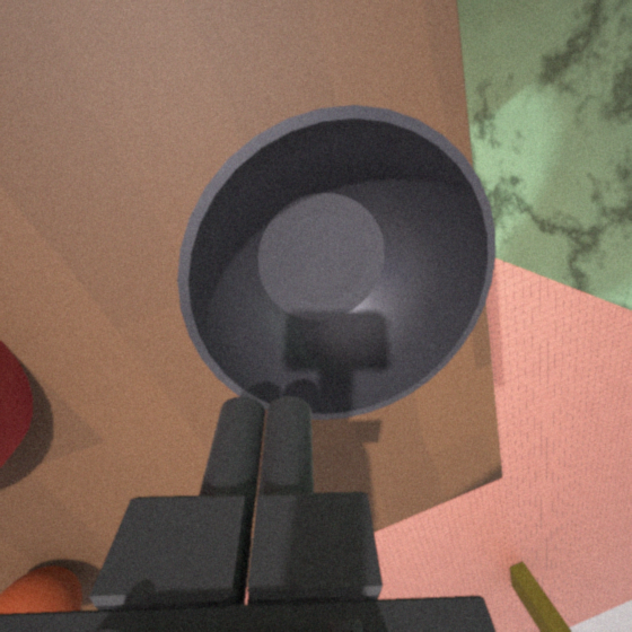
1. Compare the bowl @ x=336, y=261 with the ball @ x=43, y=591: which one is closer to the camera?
the bowl
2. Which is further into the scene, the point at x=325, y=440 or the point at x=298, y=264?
the point at x=325, y=440
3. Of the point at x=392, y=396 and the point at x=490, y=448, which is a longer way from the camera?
the point at x=490, y=448
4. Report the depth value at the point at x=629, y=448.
about 194.6 centimetres
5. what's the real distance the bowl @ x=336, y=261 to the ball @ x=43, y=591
about 23.0 centimetres
